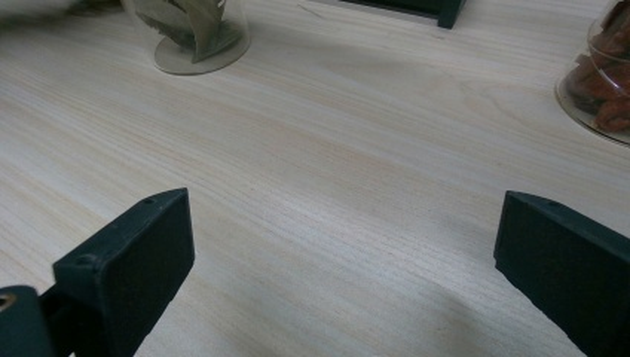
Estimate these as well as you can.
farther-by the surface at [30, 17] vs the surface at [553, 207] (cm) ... 17
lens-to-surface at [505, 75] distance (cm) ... 18
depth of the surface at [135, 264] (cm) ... 6
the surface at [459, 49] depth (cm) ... 19
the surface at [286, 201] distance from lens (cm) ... 13
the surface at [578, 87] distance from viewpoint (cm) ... 15
